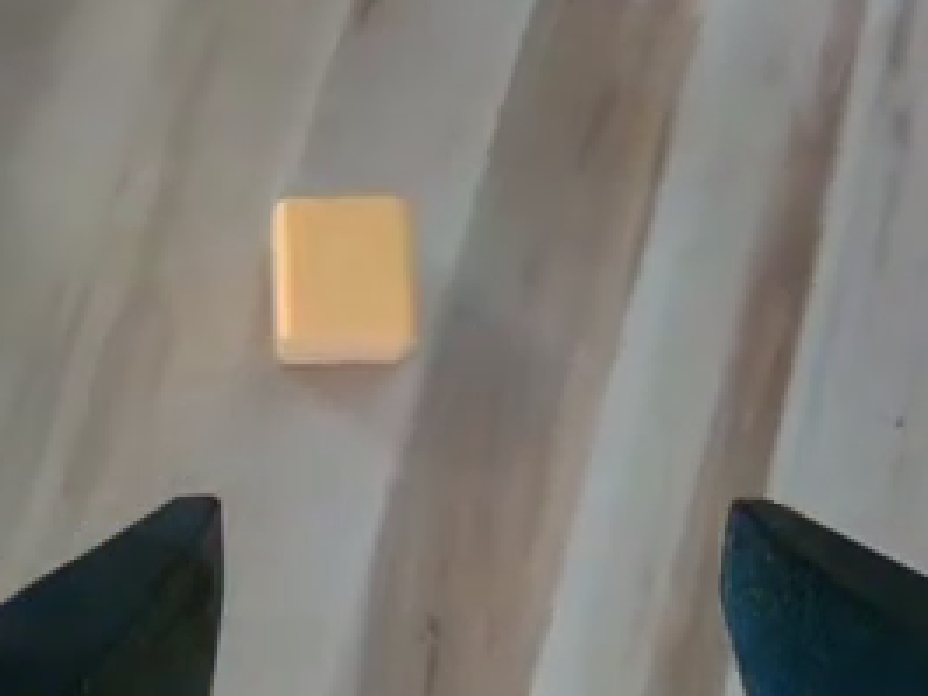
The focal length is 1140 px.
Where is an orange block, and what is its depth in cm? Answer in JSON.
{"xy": [344, 278], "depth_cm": 23.8}
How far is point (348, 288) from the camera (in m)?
0.238
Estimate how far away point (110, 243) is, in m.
0.261
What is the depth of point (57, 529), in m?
0.245
